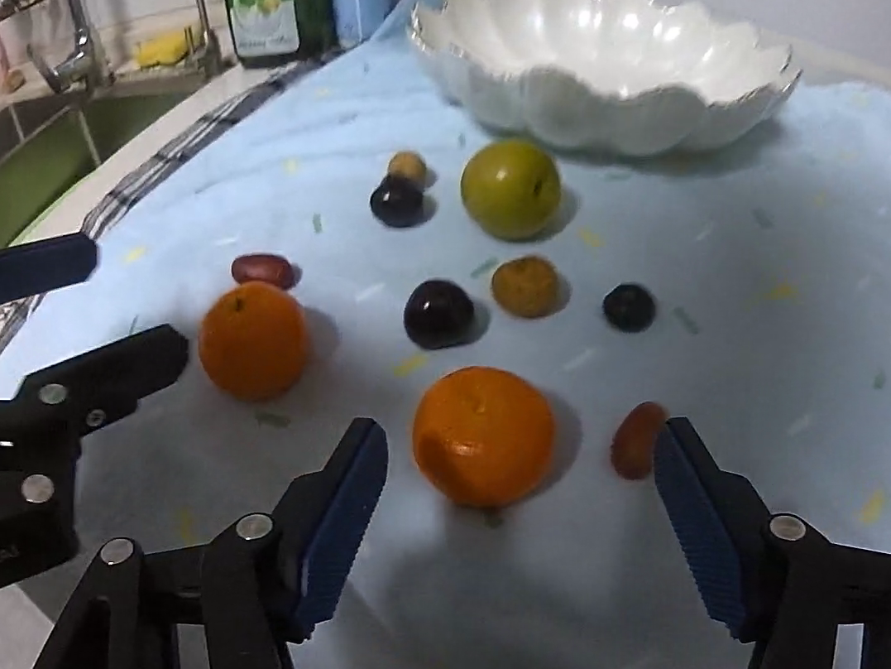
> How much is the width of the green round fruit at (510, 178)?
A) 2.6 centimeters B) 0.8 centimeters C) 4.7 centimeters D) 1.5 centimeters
C
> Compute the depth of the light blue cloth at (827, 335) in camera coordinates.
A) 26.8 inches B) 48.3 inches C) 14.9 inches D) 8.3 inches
D
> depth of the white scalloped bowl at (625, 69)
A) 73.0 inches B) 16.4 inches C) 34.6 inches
B
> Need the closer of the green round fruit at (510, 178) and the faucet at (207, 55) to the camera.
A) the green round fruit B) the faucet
A
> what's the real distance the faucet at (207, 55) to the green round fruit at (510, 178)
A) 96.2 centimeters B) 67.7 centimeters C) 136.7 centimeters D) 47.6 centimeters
D
